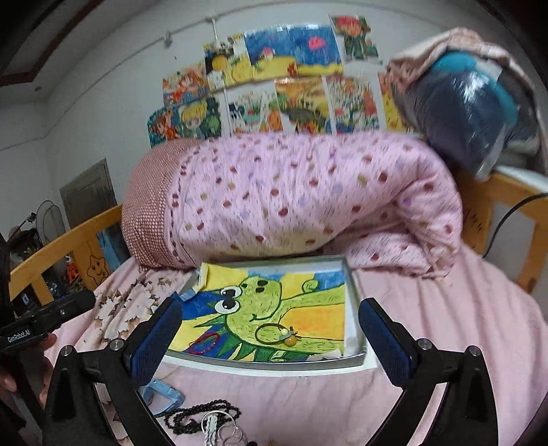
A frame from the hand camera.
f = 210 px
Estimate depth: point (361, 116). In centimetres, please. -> 92.4 centimetres
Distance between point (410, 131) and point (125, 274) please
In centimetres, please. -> 152.1 centimetres
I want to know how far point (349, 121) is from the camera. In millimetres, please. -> 947 millimetres
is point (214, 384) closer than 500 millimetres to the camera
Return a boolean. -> True
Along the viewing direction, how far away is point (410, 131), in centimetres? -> 90.9 centimetres
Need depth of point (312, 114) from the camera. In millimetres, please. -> 956 millimetres
